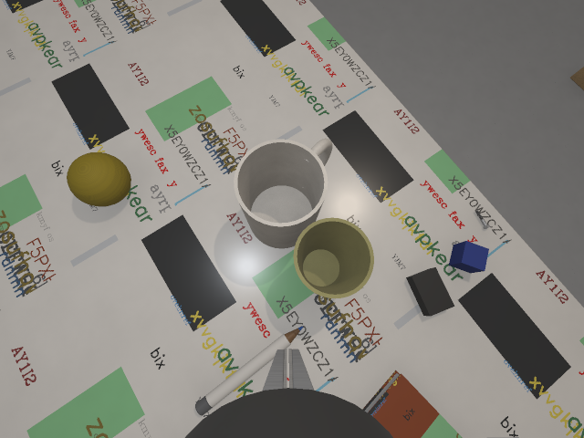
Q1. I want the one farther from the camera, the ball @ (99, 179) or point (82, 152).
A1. My answer is point (82, 152).

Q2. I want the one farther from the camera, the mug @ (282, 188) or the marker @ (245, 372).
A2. My answer is the mug.

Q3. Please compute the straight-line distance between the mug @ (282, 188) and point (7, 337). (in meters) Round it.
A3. roughly 0.32 m

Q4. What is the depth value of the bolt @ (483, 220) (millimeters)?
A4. Around 335 mm.

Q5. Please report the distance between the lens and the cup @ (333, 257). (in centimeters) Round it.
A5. I'd say 32 cm.

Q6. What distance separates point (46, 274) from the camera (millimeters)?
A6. Around 311 mm.

